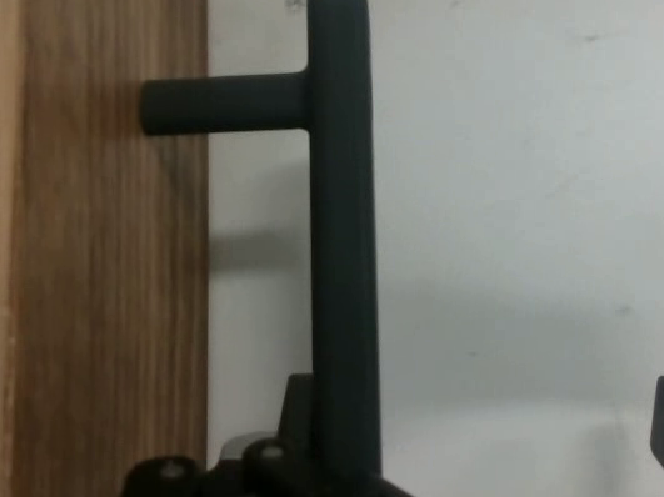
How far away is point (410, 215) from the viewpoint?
0.239m

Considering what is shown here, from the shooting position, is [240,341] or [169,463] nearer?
[169,463]

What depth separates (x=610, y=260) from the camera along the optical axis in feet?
0.744

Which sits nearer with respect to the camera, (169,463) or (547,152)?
(169,463)

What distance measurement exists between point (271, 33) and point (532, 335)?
130mm

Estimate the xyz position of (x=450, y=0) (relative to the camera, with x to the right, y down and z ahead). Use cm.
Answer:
(3.9, -8.1, 24.7)

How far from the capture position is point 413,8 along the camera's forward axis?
249mm

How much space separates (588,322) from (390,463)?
0.240 feet

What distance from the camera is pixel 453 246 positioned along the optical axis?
0.771ft

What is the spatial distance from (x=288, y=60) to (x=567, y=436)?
148 mm

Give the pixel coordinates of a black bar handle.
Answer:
(342, 211)

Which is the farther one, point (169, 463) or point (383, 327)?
point (383, 327)

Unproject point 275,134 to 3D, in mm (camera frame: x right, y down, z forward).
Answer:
(-18, -38, 249)

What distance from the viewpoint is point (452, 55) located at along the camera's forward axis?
0.244m

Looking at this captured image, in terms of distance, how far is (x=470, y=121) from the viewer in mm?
240

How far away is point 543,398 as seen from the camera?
0.224 m

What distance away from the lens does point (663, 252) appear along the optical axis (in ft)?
0.738
